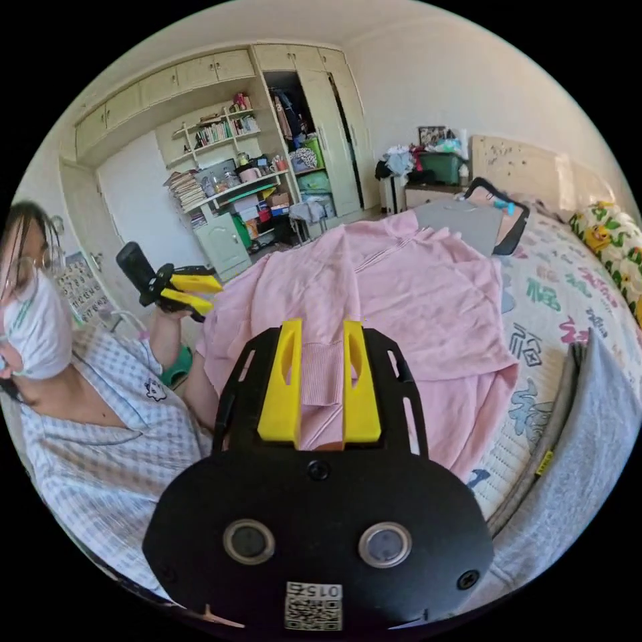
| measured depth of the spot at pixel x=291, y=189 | 81.5 in |
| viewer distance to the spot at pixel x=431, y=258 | 16.5 in |
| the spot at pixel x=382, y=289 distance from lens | 14.7 in |
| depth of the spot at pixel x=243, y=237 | 88.2 in |
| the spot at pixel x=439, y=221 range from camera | 26.7 in |
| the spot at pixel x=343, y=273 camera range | 16.9 in |
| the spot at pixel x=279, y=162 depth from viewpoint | 71.9 in |
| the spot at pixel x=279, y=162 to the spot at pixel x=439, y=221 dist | 86.8 in |
